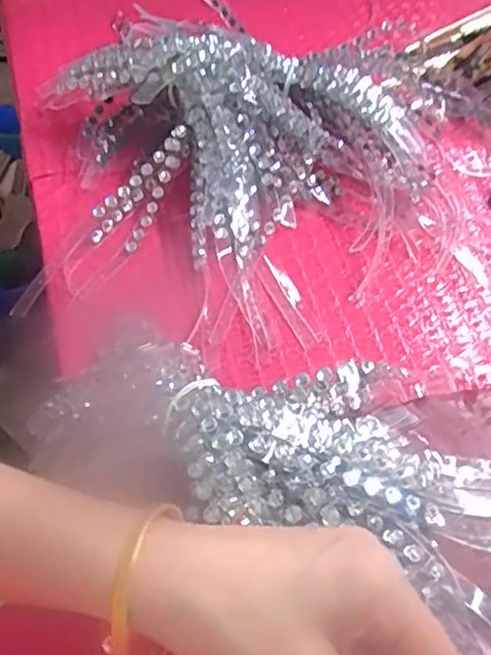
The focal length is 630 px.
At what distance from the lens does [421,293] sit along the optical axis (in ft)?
1.453

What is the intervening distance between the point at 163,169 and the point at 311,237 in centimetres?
12.1

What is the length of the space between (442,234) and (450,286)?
47 mm

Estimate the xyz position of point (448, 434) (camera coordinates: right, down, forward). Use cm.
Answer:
(11.5, 6.0, 35.3)

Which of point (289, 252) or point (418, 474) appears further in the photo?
point (289, 252)

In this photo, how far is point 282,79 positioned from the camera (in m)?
0.505

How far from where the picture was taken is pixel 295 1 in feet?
2.342

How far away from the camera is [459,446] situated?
13.69 inches

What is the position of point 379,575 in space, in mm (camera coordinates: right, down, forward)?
(41, 76, 189)

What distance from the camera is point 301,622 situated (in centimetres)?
18.2

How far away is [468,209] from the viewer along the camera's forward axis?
19.34 inches

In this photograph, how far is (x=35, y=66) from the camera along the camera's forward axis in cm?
59.2

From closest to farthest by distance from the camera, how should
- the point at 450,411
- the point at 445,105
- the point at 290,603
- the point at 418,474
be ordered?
the point at 290,603 → the point at 418,474 → the point at 450,411 → the point at 445,105

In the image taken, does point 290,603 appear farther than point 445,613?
No

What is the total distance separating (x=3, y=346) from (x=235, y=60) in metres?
1.046

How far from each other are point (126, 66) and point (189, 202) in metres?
0.109

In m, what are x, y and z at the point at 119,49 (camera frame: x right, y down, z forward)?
(-0.096, -0.212, 0.494)

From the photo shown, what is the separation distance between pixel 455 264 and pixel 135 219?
0.236 meters

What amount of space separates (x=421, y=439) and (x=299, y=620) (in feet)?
0.622

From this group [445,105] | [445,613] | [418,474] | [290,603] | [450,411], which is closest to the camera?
[290,603]

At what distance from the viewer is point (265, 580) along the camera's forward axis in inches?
7.30

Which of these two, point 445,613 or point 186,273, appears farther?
point 186,273

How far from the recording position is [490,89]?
0.548 metres
